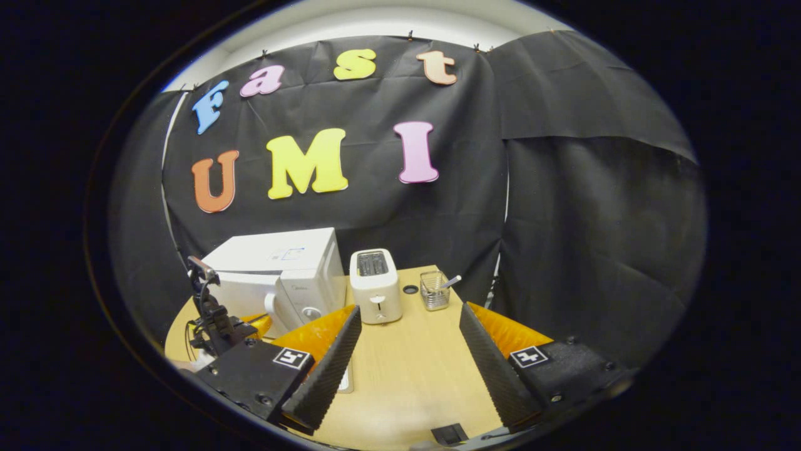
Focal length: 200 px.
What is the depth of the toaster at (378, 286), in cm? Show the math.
Physical size ≈ 11.7 cm
Edge pixels: (351, 289), (398, 284)
Size in pixels = sqrt((398 - 351)^2 + (289 - 284)^2) = 47 px
Depth = focal length * physical size / size in pixels = 200 * 11.7 / 47 = 49.8 cm
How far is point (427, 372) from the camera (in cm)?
34.3
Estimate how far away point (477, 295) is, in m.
1.110
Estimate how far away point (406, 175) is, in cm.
81.6
